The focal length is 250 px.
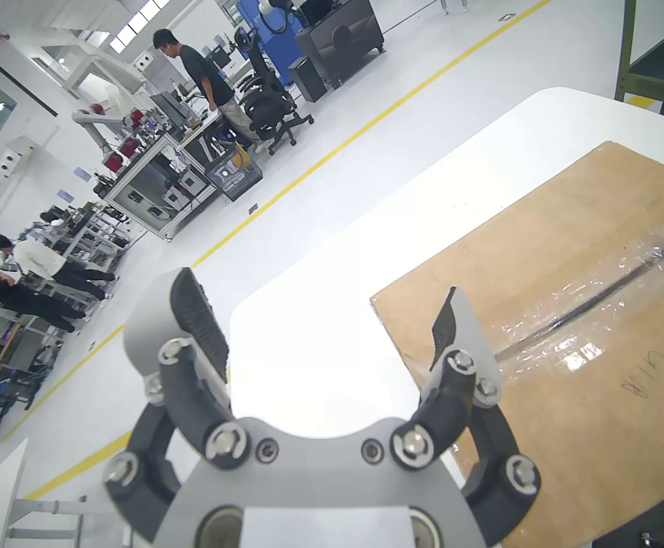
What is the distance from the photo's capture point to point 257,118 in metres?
2.692

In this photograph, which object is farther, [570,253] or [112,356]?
[112,356]

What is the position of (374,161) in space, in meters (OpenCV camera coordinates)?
(0.379, -0.840, 1.818)

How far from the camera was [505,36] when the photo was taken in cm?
181.2

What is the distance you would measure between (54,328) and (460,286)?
19.084 ft

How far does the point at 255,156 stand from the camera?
3.237 metres

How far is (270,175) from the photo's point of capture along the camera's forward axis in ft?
8.776

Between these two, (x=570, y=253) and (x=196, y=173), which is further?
(x=196, y=173)

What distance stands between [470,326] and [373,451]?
6.5 cm

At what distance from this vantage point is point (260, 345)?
583 millimetres

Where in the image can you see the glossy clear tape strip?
(575,311)

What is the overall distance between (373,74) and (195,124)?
2.111 m

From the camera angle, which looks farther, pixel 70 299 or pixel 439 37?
pixel 70 299

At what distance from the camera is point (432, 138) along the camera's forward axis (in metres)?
1.611

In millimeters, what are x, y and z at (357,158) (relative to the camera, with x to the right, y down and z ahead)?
(268, -929, 1958)

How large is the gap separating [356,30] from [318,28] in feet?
1.444

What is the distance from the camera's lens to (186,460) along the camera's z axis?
131.7 centimetres

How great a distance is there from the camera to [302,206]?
2010 millimetres
